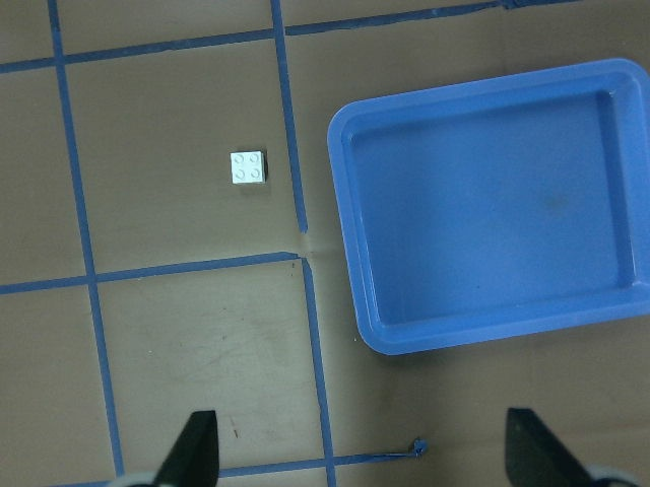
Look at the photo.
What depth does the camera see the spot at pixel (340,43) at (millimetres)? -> 504
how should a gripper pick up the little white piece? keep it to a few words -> gently pinch its opposite sides
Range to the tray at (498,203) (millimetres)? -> 510
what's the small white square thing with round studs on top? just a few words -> a toy building brick
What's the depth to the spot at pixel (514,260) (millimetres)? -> 514
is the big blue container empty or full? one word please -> empty
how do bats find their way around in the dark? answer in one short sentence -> many bats use echolocation, making sounds and listening for the echoes.
